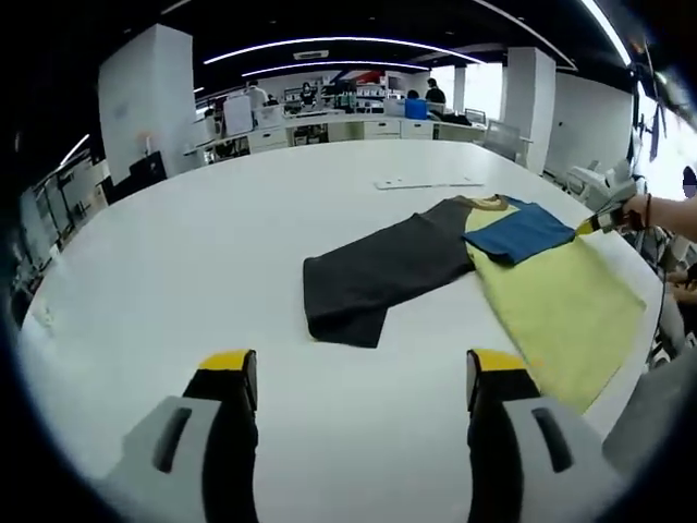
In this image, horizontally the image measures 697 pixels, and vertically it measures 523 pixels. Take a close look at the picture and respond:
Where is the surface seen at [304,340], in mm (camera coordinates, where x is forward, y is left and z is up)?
(197, 50, -78)

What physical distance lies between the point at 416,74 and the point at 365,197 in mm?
7445

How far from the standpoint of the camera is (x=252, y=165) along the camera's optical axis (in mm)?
712

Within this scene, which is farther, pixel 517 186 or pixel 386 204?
pixel 517 186

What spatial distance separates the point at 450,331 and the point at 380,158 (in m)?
0.607

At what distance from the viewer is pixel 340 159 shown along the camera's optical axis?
67.6 cm

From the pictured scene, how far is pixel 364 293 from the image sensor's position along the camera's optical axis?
0.236 metres

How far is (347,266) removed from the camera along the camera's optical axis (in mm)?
272

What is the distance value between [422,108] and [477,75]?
13.377 feet

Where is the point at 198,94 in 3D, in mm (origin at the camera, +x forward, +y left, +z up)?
(3939, 4400, 4430)

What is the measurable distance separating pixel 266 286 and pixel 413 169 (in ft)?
1.653

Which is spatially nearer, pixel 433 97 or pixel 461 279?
pixel 461 279

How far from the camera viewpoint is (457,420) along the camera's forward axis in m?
0.131

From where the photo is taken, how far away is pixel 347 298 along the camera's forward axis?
9.13 inches

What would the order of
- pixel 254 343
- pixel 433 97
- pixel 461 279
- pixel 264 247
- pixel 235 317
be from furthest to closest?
1. pixel 433 97
2. pixel 264 247
3. pixel 461 279
4. pixel 235 317
5. pixel 254 343

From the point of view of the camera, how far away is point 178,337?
0.185 meters

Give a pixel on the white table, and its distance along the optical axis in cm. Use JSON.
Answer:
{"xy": [218, 251], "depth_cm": 31.0}

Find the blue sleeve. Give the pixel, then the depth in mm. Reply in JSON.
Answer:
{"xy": [520, 231], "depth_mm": 327}

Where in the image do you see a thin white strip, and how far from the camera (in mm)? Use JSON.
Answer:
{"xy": [425, 183], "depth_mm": 500}

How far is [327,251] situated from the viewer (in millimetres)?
303
